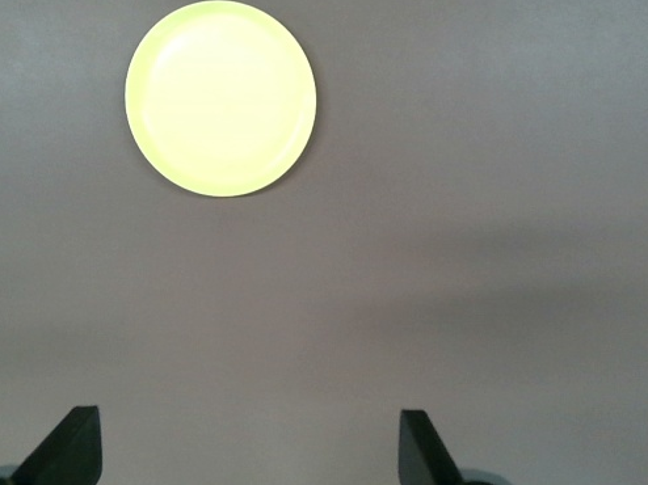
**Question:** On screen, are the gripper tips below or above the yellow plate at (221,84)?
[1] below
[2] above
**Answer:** 1

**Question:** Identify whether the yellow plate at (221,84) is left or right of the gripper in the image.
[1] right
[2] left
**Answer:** 2

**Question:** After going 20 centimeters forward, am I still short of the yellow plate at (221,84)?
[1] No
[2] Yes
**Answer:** 2

